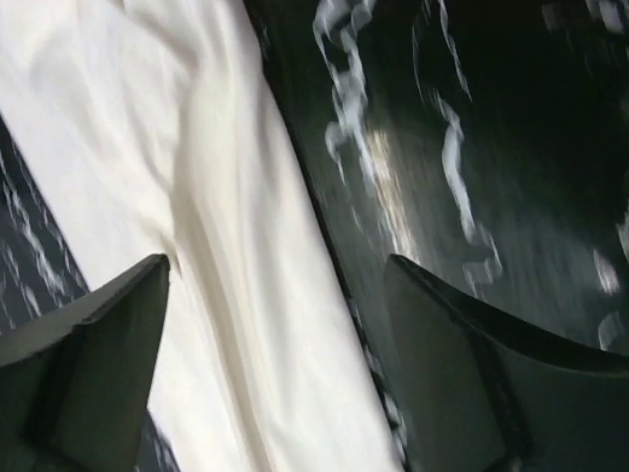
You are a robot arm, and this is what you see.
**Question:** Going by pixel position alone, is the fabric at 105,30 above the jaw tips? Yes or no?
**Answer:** Yes

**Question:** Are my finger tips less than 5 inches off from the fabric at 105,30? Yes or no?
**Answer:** No

